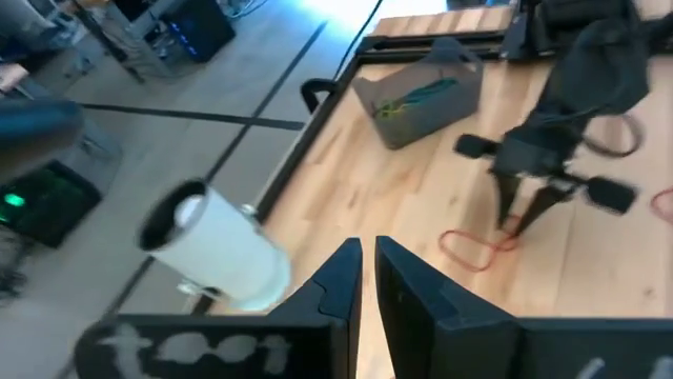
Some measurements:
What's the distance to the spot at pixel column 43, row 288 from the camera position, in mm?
Roughly 2025 millimetres.
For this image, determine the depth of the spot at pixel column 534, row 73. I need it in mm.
Somewhere near 595 millimetres.
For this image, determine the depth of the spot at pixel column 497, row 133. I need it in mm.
Looks like 546 millimetres.
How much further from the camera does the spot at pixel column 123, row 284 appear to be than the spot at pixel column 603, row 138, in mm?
1330 millimetres behind.
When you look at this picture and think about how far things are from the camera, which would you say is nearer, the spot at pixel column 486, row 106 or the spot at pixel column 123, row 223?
I'd say the spot at pixel column 486, row 106.
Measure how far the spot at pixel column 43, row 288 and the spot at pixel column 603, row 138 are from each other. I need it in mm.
~2726 millimetres
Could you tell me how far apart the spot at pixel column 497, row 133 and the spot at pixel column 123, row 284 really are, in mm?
Around 1980 millimetres.
